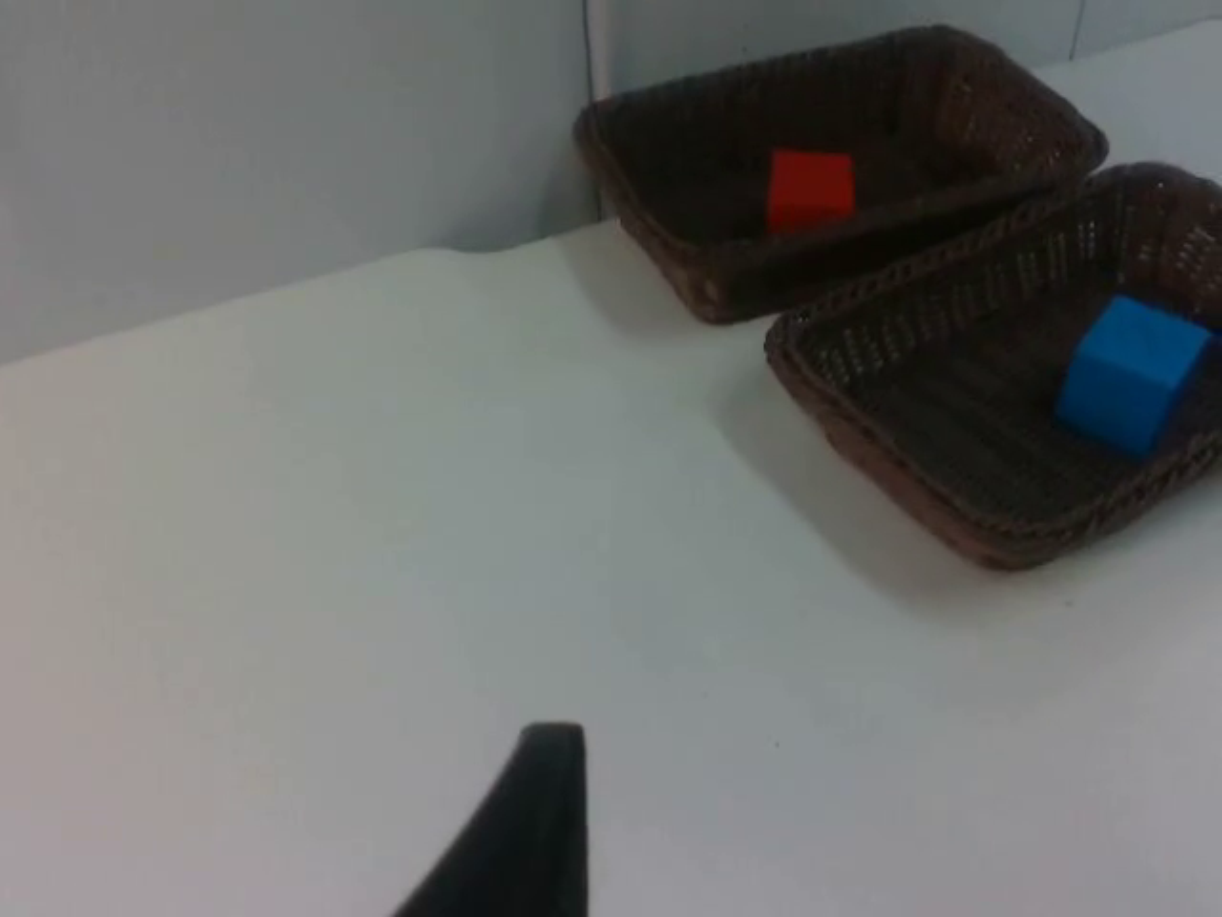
- What's the grasp width for the red cube seen at <808, 188>? Measure in millimetres.
- 49 mm
- How far into the scene is the red cube seen at <808, 188>, counting from the camera? Measure in millimetres.
- 682 mm
